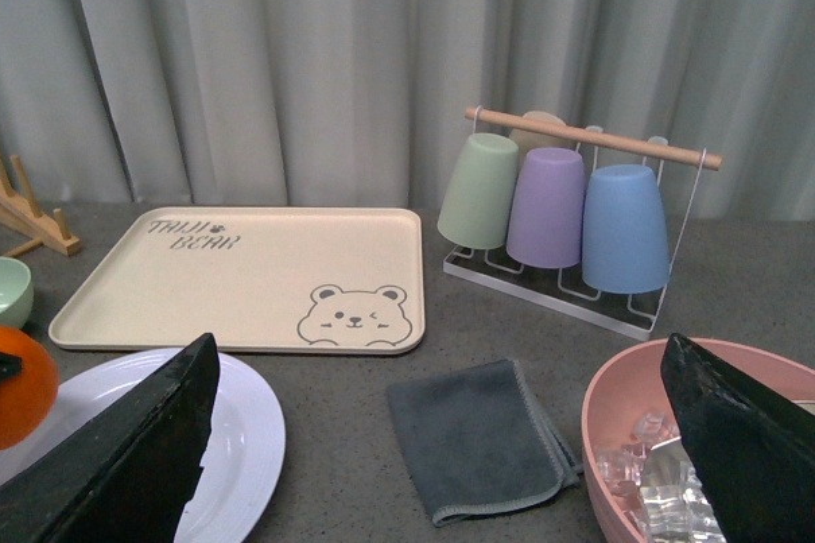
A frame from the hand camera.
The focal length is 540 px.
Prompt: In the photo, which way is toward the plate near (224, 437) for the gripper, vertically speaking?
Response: Down.

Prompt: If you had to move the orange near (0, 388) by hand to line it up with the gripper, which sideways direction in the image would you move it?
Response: Right.

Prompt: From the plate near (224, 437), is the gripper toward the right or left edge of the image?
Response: Right.

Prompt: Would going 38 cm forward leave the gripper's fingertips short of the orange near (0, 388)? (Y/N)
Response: N.

